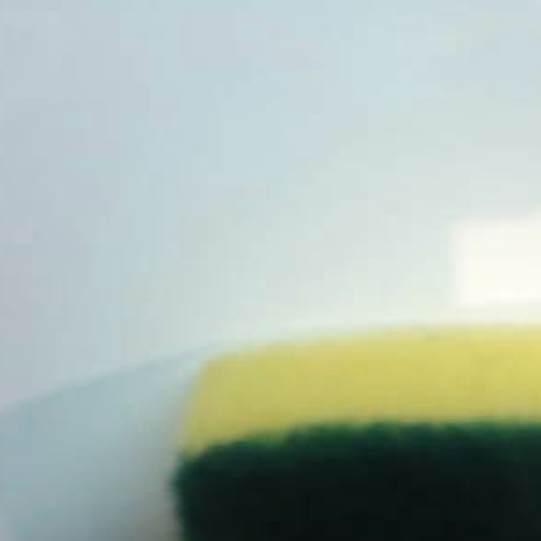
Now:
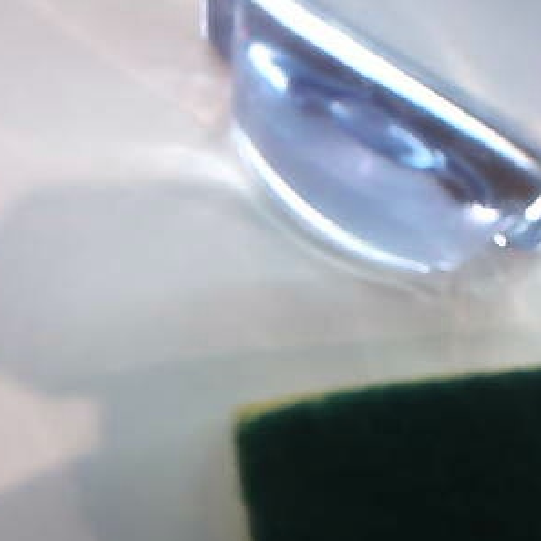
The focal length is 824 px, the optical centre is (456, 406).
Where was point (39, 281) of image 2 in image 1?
out of view
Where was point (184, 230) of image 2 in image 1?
out of view
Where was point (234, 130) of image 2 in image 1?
out of view
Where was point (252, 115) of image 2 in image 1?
out of view
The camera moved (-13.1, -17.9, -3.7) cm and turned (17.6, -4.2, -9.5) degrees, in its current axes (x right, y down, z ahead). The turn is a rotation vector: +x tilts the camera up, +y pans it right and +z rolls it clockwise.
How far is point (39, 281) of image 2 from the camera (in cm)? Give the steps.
In image 1: out of view, so can't triangulate
Depth by eye ≈ 10.0 cm
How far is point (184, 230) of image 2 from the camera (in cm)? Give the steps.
In image 1: out of view, so can't triangulate
Depth by eye ≈ 10.5 cm
